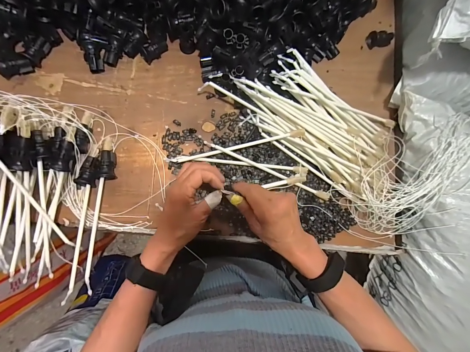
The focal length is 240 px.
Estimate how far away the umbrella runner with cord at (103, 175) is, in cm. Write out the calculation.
Opposite edges: (109, 136), (91, 292)
Physical span ≈ 25.2 cm
Span in the image = √((109 − 91)² + (292 − 136)²) = 157 px
Depth = focal length × physical span ÷ span in the image = 240 × 25.2 ÷ 157 = 38.5 cm
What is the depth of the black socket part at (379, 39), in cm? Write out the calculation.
Opposite edges: (365, 41), (394, 36)
Physical span ≈ 6.0 cm
Span in the image = √((394 − 365)² + (41 − 36)²) = 29 px
Depth = focal length × physical span ÷ span in the image = 240 × 6.0 ÷ 29 = 49.7 cm
